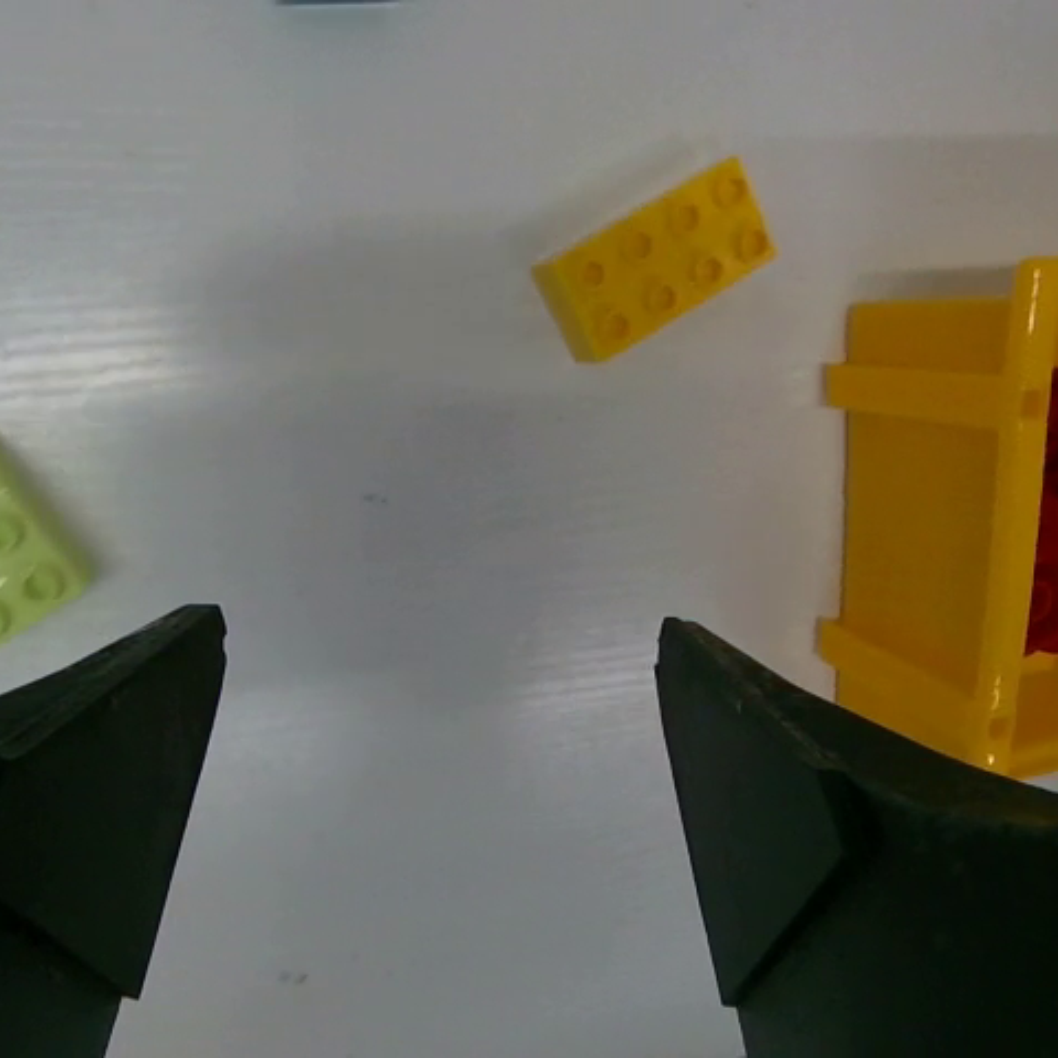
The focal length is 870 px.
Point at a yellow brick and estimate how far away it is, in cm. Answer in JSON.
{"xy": [633, 276], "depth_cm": 24.0}
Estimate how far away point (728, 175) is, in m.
0.24
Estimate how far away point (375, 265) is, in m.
0.24
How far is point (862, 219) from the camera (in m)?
0.28
